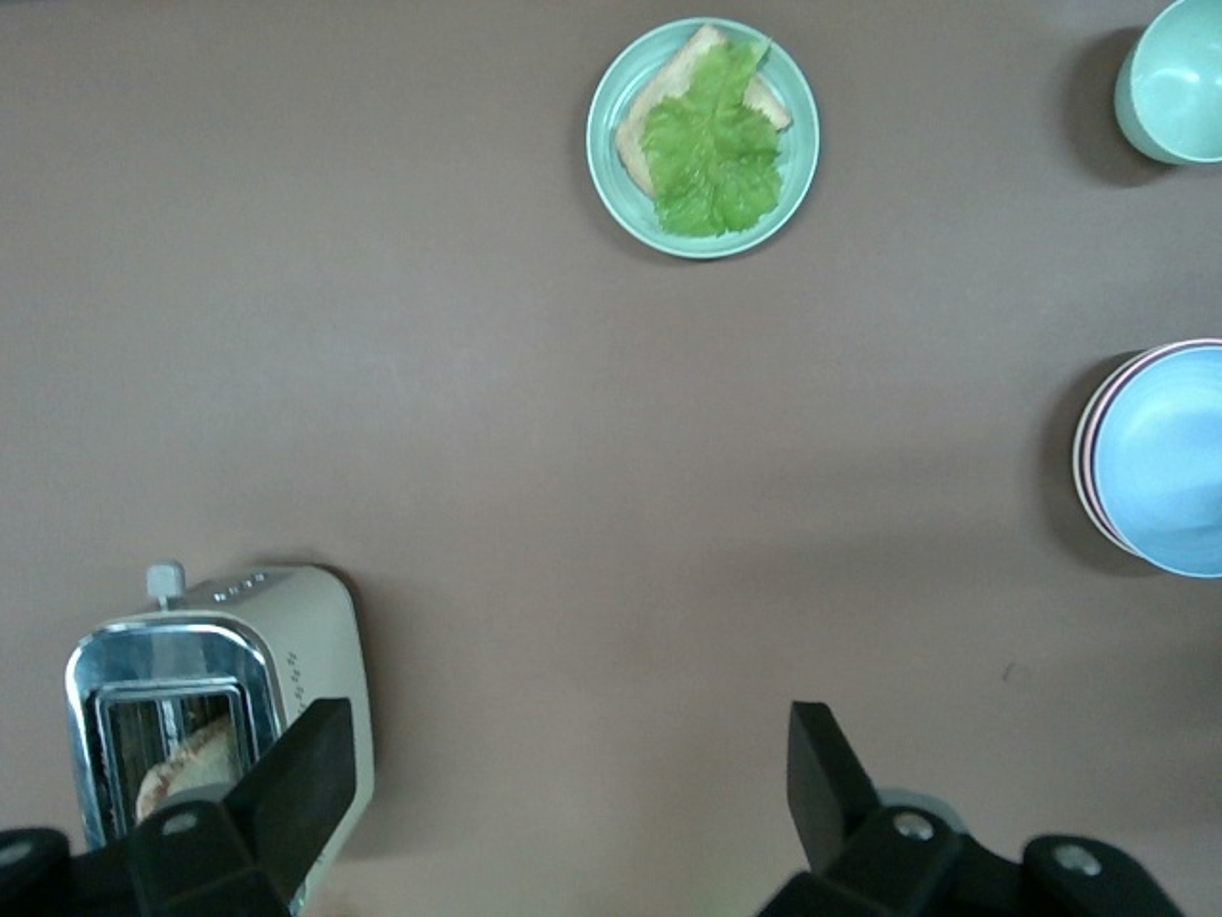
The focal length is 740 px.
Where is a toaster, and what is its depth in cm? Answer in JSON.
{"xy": [184, 688], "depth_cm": 52.2}
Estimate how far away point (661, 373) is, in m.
0.667
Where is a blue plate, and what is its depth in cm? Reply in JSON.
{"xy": [1156, 463], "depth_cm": 65.6}
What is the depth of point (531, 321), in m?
0.664
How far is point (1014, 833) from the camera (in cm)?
70.3
